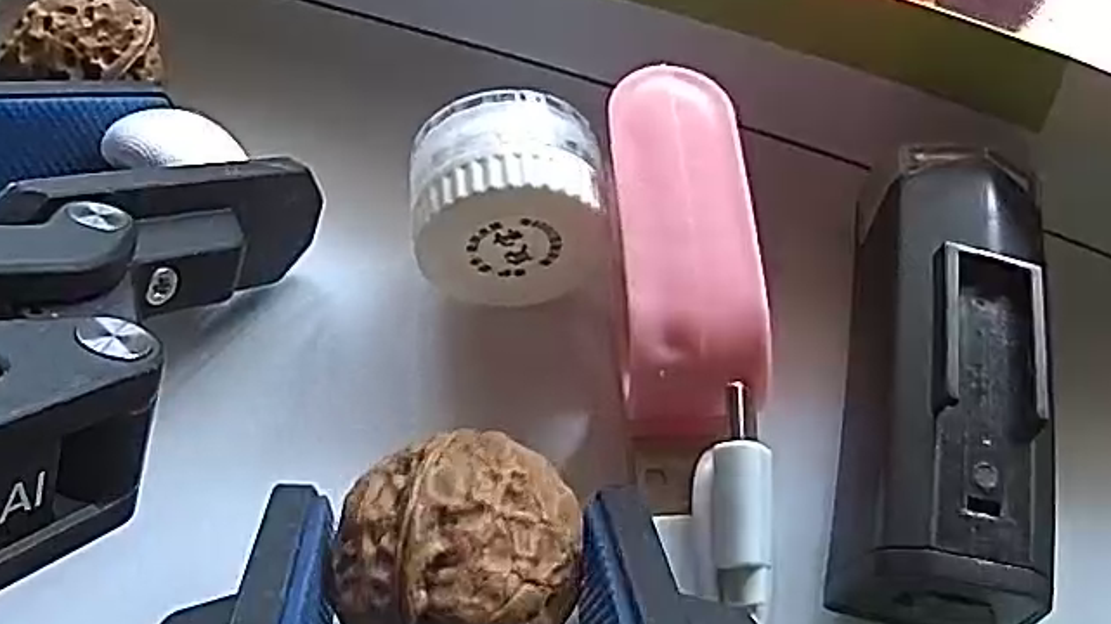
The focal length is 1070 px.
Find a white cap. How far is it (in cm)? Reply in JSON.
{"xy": [505, 165], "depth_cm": 13.6}
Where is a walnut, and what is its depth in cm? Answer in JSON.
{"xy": [456, 541], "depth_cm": 10.5}
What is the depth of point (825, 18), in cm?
14.8
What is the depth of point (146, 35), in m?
0.170
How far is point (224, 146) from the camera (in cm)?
15.2
